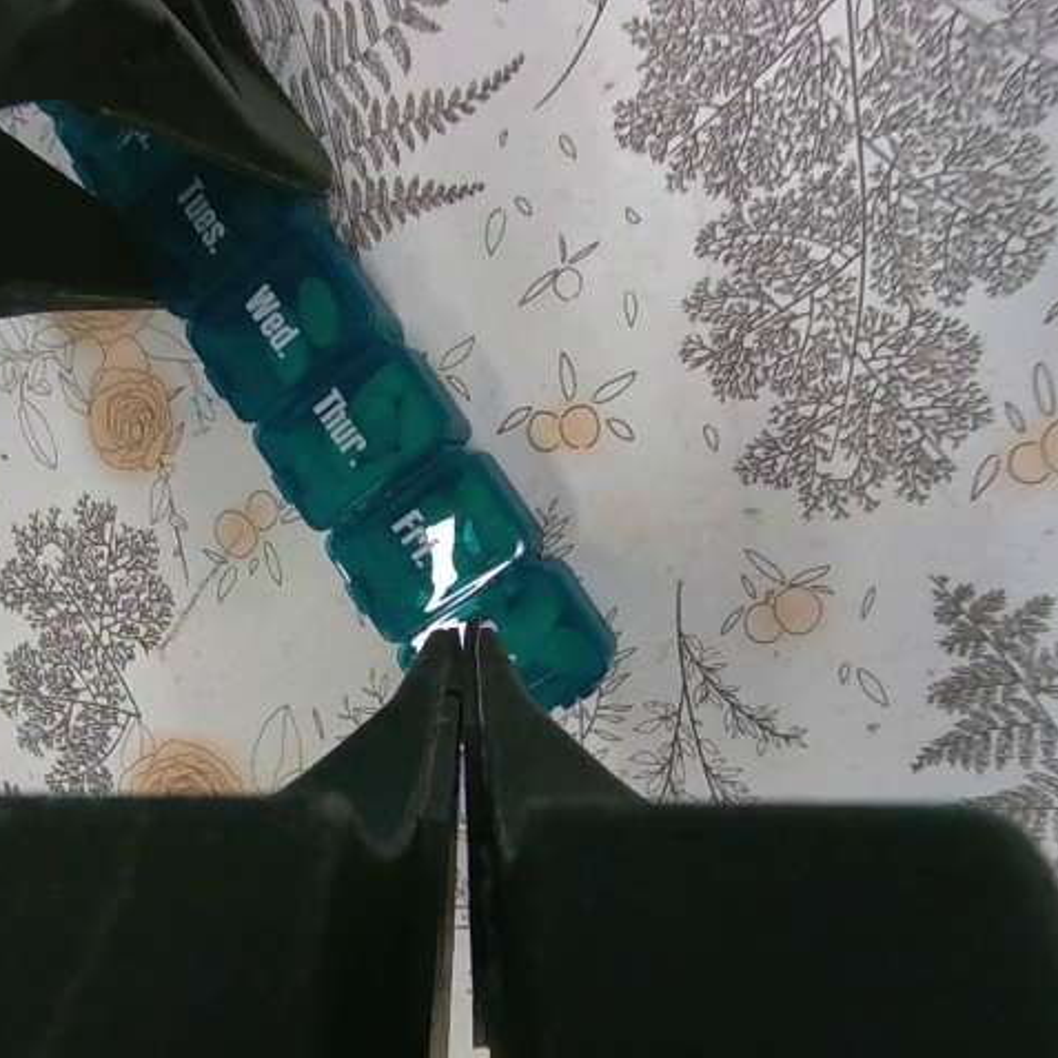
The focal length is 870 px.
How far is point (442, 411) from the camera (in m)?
0.180
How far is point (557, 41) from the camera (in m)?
0.187
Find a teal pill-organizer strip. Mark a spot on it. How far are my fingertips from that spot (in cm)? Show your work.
Where the fingertips would meet: at (465, 647), depth ≈ 14.9 cm
Teal pill-organizer strip: at (298, 338), depth ≈ 18.5 cm
Forward = object depth - fingertip depth = 18.5 - 14.9 = 3.6 cm
Right of the fingertips ≈ -3.6 cm
Down from the fingertips ≈ -6.1 cm
Distance = sqrt(forward^2 + right^2 + down^2) = sqrt(3.6^2 + (-3.6)^2 + (-6.1)^2) = 7.9 cm
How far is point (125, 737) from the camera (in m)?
0.237
